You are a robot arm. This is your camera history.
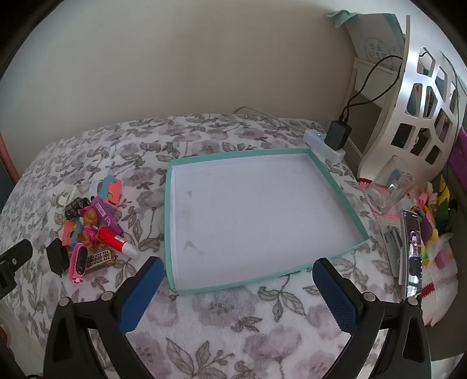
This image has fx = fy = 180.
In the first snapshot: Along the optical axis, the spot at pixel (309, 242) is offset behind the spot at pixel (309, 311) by 0.06 metres.
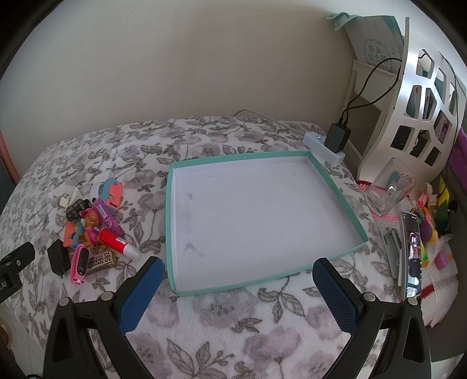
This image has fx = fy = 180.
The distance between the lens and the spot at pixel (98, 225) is 0.24 metres.
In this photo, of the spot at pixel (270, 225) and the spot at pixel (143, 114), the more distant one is the spot at pixel (143, 114).
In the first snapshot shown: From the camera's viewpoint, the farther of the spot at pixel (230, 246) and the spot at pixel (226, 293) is the spot at pixel (230, 246).
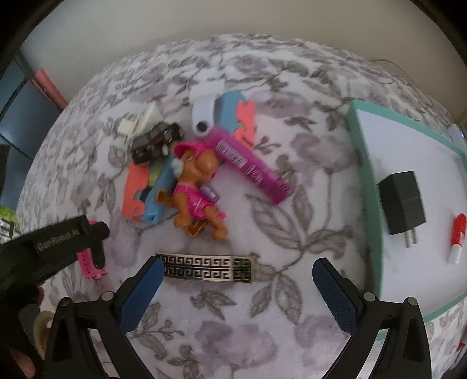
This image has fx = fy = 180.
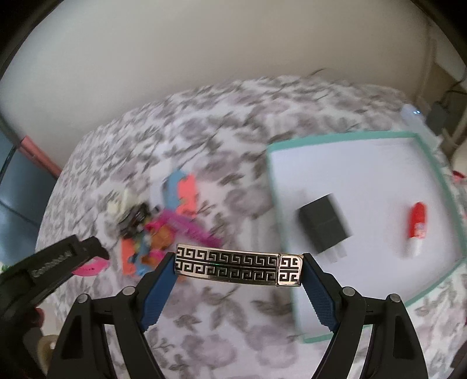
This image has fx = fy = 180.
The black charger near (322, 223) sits 0.16 metres from the camera.
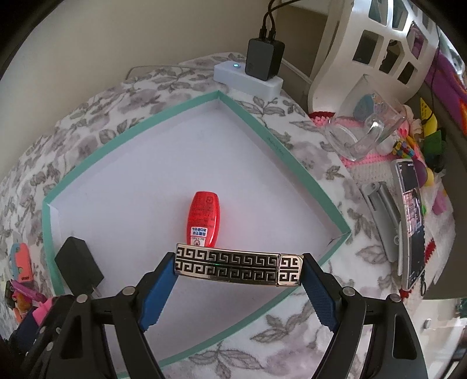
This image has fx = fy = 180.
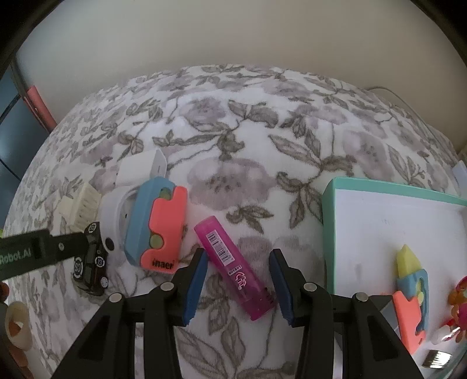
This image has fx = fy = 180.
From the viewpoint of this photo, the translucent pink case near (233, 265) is 0.11 metres away.
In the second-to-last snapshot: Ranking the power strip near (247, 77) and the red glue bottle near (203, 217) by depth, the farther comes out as the power strip.
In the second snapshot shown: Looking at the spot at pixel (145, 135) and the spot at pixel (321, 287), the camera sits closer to the spot at pixel (321, 287).
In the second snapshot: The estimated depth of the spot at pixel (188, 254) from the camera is 0.24 metres.
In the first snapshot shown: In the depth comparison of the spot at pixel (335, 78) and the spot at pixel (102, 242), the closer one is the spot at pixel (102, 242).
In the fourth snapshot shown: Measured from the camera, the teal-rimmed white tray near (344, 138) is 0.21 metres away.
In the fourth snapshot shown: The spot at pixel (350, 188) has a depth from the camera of 0.20 metres.
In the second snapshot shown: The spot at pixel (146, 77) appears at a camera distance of 0.42 metres.
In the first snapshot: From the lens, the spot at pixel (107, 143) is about 0.41 metres away.
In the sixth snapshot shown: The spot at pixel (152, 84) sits 0.30 metres from the camera.
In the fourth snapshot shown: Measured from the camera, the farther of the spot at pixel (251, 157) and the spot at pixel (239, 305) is the spot at pixel (251, 157).
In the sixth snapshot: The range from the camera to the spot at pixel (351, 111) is 0.19 metres.
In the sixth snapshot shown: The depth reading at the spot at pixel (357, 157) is 0.16 metres.
